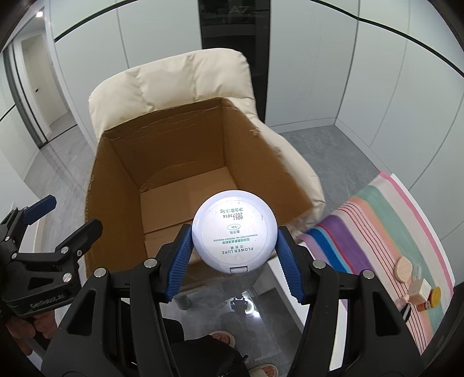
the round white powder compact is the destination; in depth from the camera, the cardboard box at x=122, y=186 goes closer
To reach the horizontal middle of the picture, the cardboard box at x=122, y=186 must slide right.
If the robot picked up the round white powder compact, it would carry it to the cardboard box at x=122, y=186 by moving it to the left in the frame.
